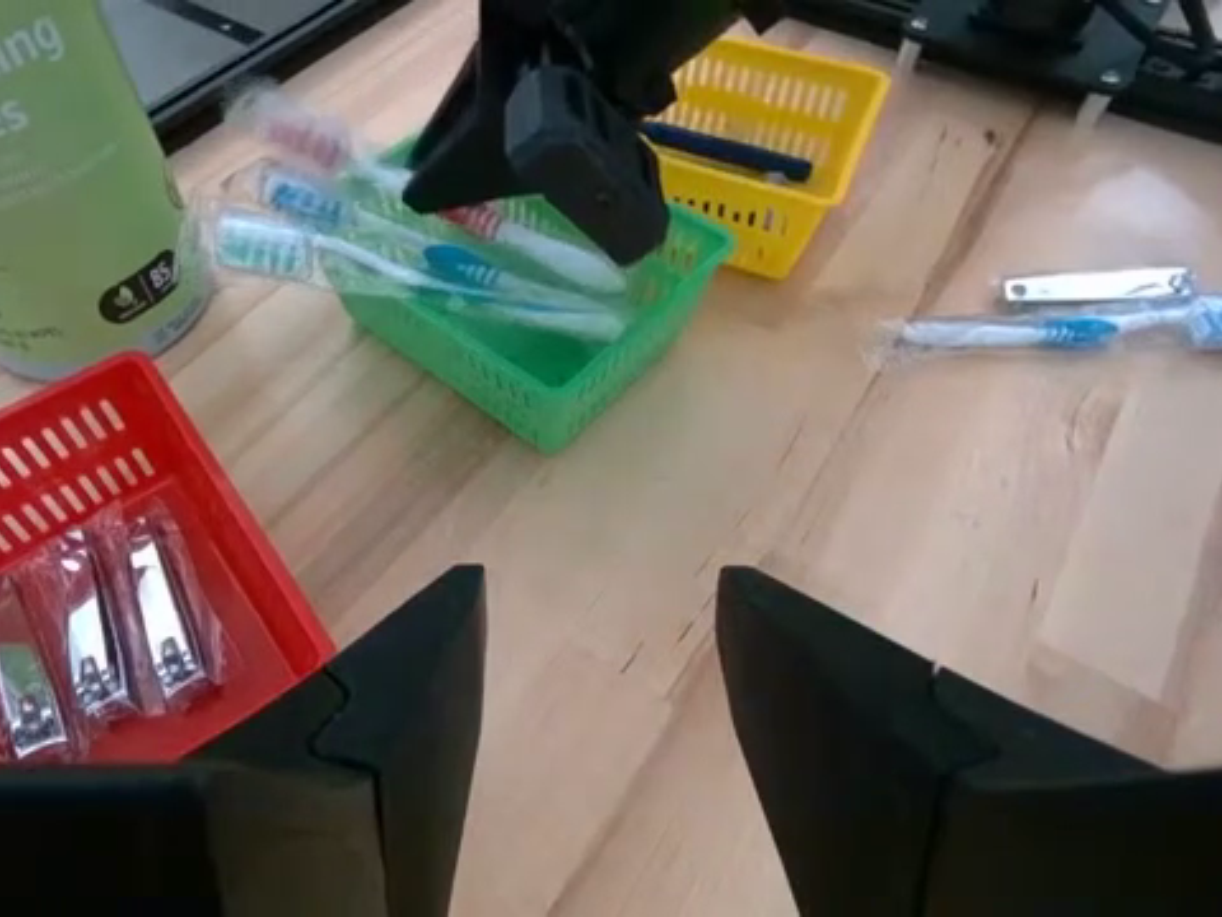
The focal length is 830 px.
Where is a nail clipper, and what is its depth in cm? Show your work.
Location: (1098, 286)
Opposite edges: (1001, 293), (1194, 281)
Size in the image = √((1194 - 1001)² + (293 - 281)²) = 193 px
Real size ≈ 8.7 cm
Depth = focal length × real size / size in the image = 830 × 8.7 / 193 = 37.4 cm
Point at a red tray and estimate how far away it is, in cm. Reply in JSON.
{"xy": [42, 564], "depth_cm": 30.2}
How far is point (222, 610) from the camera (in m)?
0.29
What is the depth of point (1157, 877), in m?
0.04
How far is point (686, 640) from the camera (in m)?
0.29
